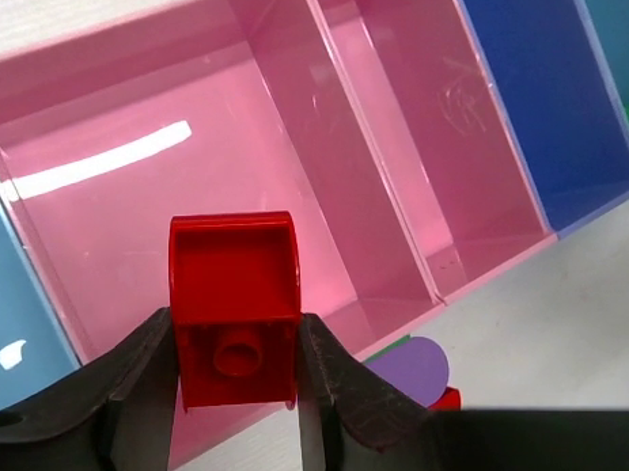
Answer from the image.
From the lens, the red brick @ (x=234, y=307) is about 13.3 centimeters away.
Of point (x=628, y=371) and point (x=64, y=168), the shallower in depth is point (x=64, y=168).
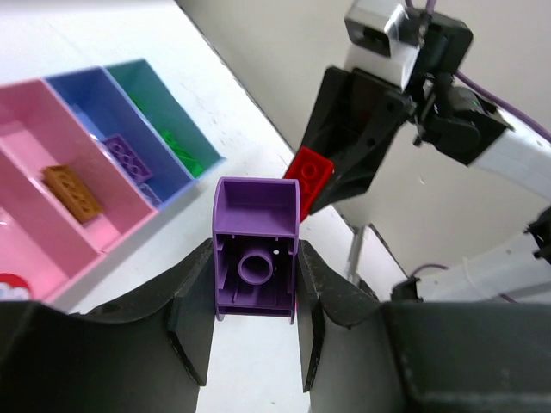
From the lens, point (x=485, y=267) is about 51.1 centimeters away.
Of point (x=195, y=41) and the purple brick @ (x=256, y=245), the shallower in depth is the purple brick @ (x=256, y=245).
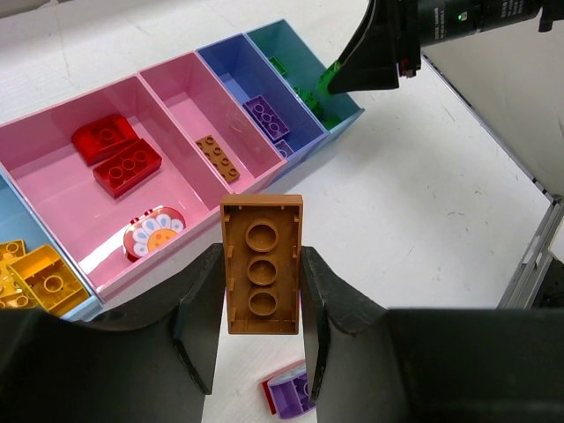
From the lens, the tray @ (x=52, y=189) is about 35.0 centimeters away.
Of the table @ (x=423, y=211) and point (x=27, y=237), the shallower in depth is point (x=27, y=237).
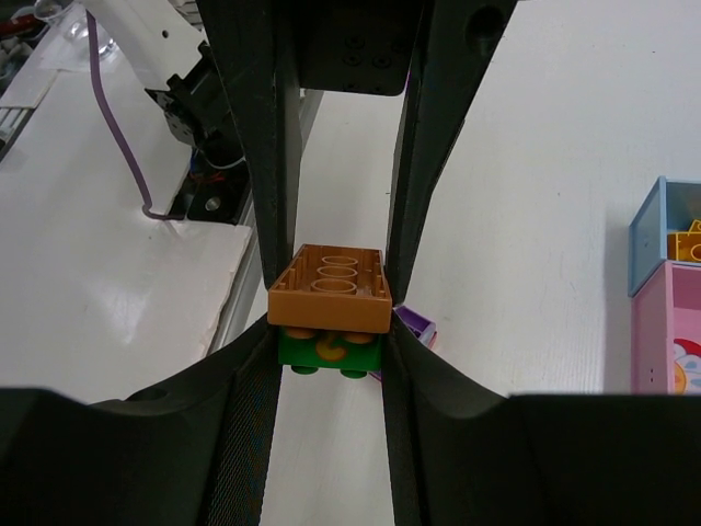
From the lens, the green brick @ (x=329, y=353) is about 12.2 centimeters away.
